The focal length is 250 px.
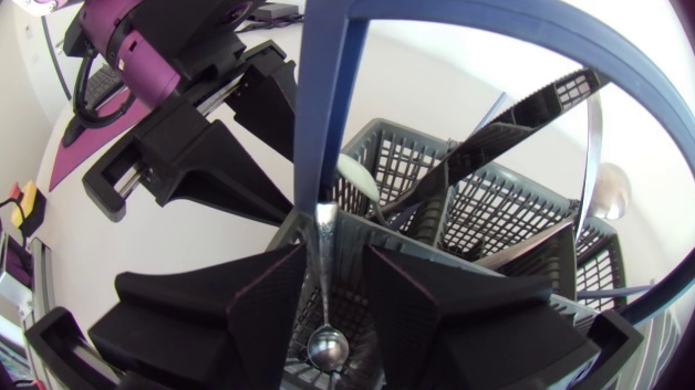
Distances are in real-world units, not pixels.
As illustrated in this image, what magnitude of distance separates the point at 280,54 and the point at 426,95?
1.046 feet

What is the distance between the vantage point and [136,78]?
81 mm

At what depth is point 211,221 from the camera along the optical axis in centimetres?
23.2

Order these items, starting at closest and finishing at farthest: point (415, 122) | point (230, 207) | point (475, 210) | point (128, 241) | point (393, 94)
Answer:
point (230, 207)
point (475, 210)
point (128, 241)
point (415, 122)
point (393, 94)

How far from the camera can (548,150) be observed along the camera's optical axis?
1.143ft

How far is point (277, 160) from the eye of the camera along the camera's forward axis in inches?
11.32

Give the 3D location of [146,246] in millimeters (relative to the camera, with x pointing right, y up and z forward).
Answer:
(-214, -59, 203)

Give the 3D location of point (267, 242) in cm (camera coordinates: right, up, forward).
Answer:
(-7.4, -4.5, 22.3)

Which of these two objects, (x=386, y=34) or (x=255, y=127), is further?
(x=386, y=34)

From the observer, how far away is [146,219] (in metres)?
0.22

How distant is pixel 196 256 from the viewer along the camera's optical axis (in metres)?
0.21

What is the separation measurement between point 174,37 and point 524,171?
0.41 metres

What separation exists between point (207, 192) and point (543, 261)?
0.19 m

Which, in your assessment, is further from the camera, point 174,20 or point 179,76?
point 179,76

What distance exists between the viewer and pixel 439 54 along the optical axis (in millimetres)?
533

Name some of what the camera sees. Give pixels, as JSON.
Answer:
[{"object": "slim spoon", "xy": [323, 286]}, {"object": "blue handle", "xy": [324, 96]}, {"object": "basket", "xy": [497, 207]}]

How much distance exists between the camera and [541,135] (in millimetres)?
377

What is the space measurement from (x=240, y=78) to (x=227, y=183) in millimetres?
77
